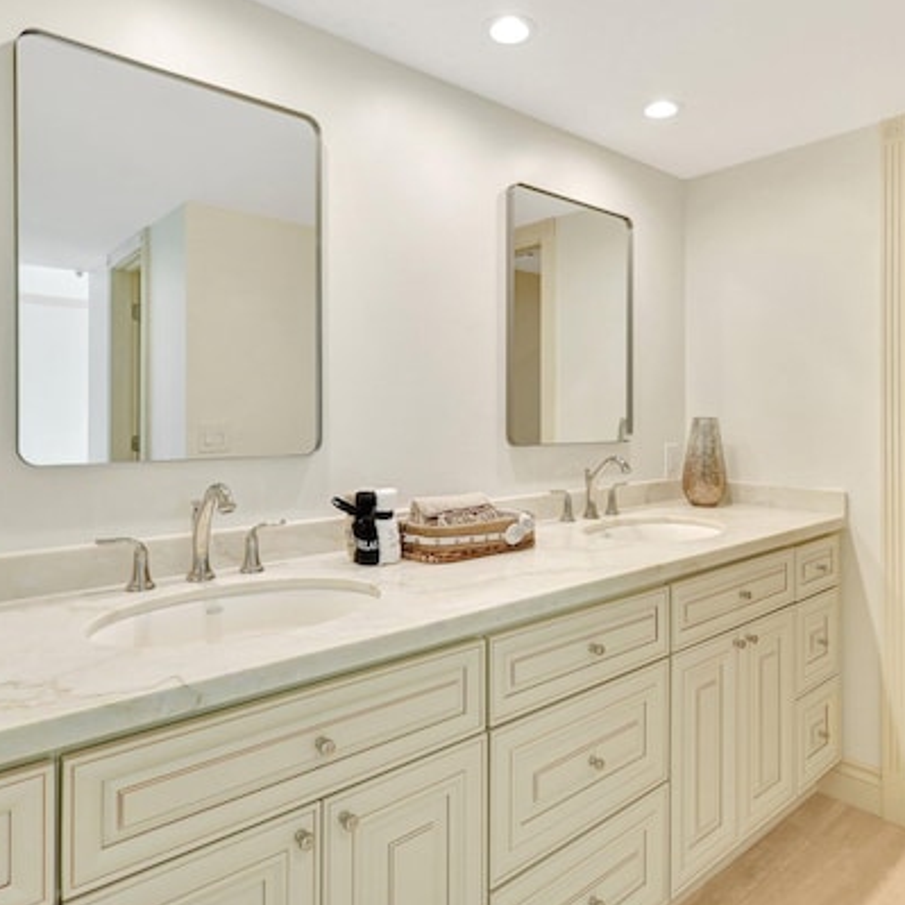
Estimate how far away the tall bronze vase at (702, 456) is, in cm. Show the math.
Endpoints: (704, 416), (704, 507)
Real size ≈ 33.1 cm
Size in the image = 507 - 416 = 91 px
Focal length ≈ 700 px
Depth = focal length * real size / size in the image = 700 * 33.1 / 91 = 254.6 cm
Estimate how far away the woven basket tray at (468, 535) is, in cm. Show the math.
Endpoints: (401, 543), (535, 535)
Real size ≈ 32.2 cm
Size in the image = sqrt((535 - 401)^2 + (543 - 535)^2) = 134 px
Depth = focal length * real size / size in the image = 700 * 32.2 / 134 = 168.2 cm
